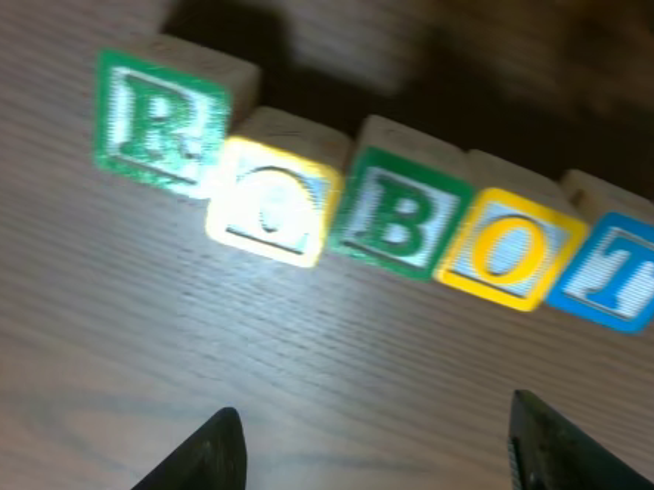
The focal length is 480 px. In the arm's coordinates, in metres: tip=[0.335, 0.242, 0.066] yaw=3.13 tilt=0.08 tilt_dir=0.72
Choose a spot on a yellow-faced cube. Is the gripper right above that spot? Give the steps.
Yellow-faced cube: pixel (521, 233)
Where the gripper would land: (375, 264)
Offset right in the image ≈ 0.037 m
Offset up in the image ≈ 0.025 m
Image right, in the arm's axes = (cos(yaw), sin(yaw)) = (cos(3.13), sin(3.13)) = (-1.000, 0.012)
Image up, in the arm's axes = (-sin(yaw), cos(yaw)) = (-0.012, -1.000)
Move = offset right · image right + offset up · image up = 0.037 · (-1.000, 0.012) + 0.025 · (-0.012, -1.000) = (-0.037, -0.025) m
Goal = tip + move = (0.335, 0.242) + (-0.037, -0.025) = (0.298, 0.217) m
Length of the move = √((-0.037)² + (-0.025)²) = 0.045 m
Lined up (within 0.02 m)? 0.045 ≥ 0.02, so no
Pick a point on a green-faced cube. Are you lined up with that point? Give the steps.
Green-faced cube: pixel (177, 89)
Where the gripper would land: (375, 264)
Offset right in the image ≈ -0.044 m
Offset up in the image ≈ 0.059 m
Image right, in the arm's axes = (cos(yaw), sin(yaw)) = (cos(3.13), sin(3.13)) = (-1.000, 0.012)
Image up, in the arm's axes = (-sin(yaw), cos(yaw)) = (-0.012, -1.000)
Move = offset right · image right + offset up · image up = -0.044 · (-1.000, 0.012) + 0.059 · (-0.012, -1.000) = (0.043, -0.060) m
Goal = tip + move = (0.335, 0.242) + (0.043, -0.060) = (0.378, 0.182) m
Length of the move = √(0.043² + (-0.060)²) = 0.074 m
Lined up (within 0.02 m)? 0.074 ≥ 0.02, so no
